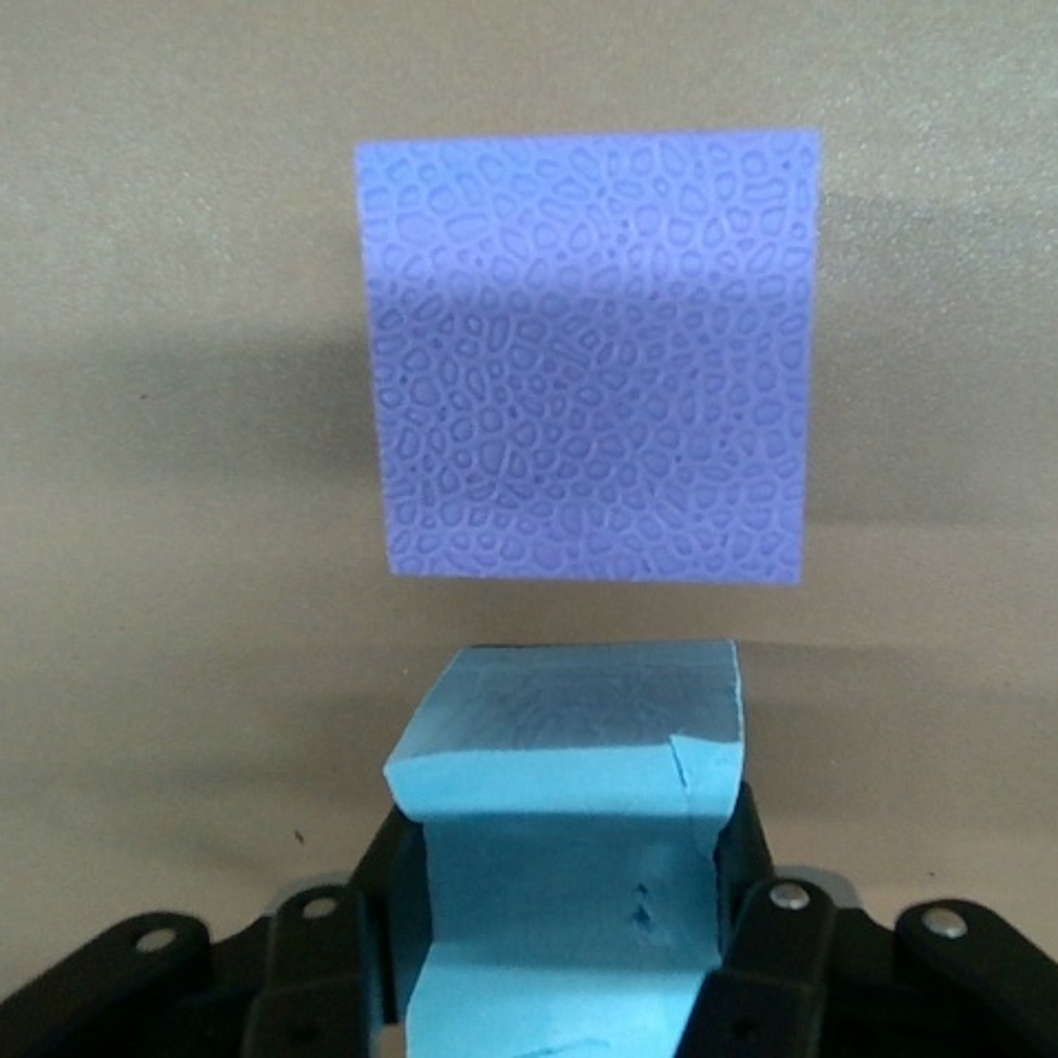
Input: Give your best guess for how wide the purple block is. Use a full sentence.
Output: The real-world width of the purple block is close to 0.058 m.
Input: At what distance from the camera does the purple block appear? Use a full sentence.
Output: The purple block has a depth from the camera of 0.110 m.
